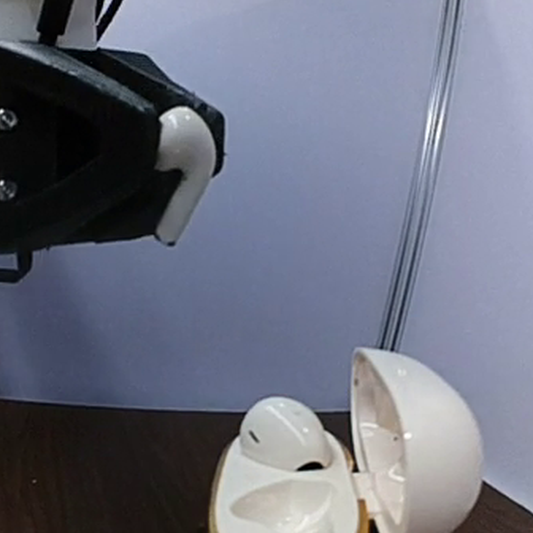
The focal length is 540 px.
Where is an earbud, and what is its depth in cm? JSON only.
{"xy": [284, 437], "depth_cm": 8.9}
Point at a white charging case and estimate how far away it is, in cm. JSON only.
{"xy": [287, 529], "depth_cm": 6.9}
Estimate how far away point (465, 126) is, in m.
0.888
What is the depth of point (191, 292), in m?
0.809
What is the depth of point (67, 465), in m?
0.541
